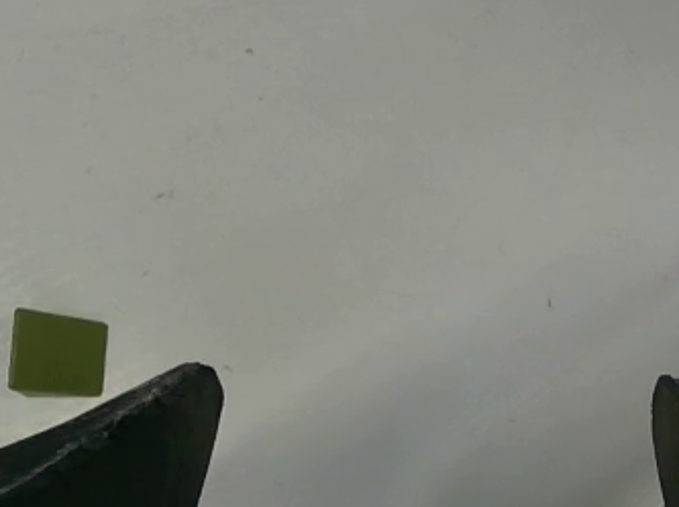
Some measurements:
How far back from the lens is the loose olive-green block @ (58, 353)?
approx. 31.2 centimetres
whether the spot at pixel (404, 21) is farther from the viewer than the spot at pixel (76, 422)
yes
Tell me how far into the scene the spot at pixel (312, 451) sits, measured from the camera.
approx. 33.2 centimetres
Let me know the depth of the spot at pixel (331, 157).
approx. 36.7 centimetres
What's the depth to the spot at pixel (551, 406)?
approx. 35.5 centimetres
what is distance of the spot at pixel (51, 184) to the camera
approx. 34.2 centimetres
